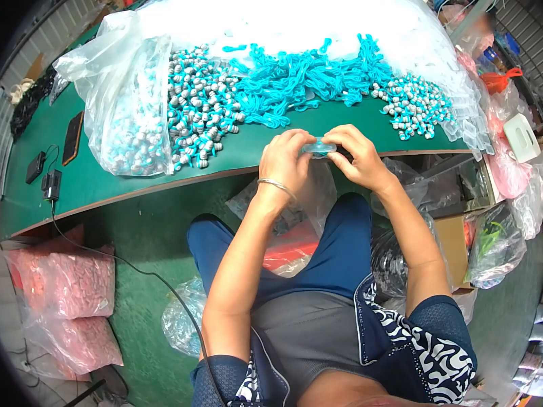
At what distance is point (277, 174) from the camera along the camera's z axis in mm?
288

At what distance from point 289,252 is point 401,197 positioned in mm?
339

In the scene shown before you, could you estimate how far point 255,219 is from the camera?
293mm

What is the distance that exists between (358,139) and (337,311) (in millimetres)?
292

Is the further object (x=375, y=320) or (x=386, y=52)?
(x=386, y=52)

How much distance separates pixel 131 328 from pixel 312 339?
136.9 cm

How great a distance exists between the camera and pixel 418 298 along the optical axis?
0.808 feet

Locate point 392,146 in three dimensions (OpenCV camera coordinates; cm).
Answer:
(23.6, -11.6, 35.2)

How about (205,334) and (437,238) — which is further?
(437,238)

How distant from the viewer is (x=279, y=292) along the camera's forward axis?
0.425 metres

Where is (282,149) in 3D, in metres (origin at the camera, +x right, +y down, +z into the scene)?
(0.015, -0.075, 0.287)

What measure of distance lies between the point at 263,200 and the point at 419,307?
0.292 meters

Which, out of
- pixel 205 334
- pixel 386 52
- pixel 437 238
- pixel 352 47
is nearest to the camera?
pixel 205 334

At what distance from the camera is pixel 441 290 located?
22.2cm

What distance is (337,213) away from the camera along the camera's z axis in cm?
58.1

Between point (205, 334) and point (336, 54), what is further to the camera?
point (336, 54)

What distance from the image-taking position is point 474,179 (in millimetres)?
534

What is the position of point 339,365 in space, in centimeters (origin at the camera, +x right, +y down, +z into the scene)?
(7.6, 19.2, 18.2)

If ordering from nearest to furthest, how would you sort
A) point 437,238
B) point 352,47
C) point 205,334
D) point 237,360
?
point 237,360 → point 205,334 → point 352,47 → point 437,238

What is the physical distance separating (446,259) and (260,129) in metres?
1.006

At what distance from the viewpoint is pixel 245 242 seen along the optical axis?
0.951ft

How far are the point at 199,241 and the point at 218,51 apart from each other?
1.533ft

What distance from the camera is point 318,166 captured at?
1.953 feet
